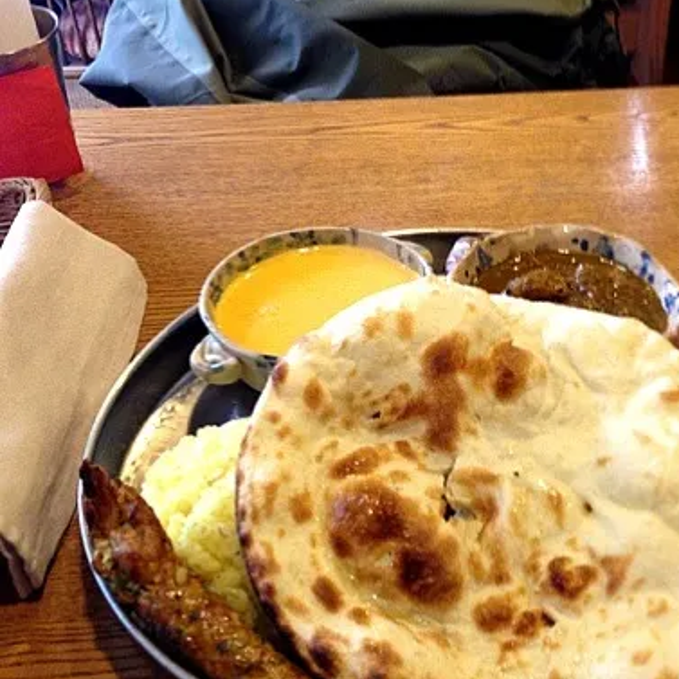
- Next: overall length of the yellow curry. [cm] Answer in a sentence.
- That's around 9.3 centimeters.
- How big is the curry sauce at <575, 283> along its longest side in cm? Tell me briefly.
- Around 8.5 centimeters, longest side.
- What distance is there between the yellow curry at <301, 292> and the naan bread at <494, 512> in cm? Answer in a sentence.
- It's about 19.5 centimeters.
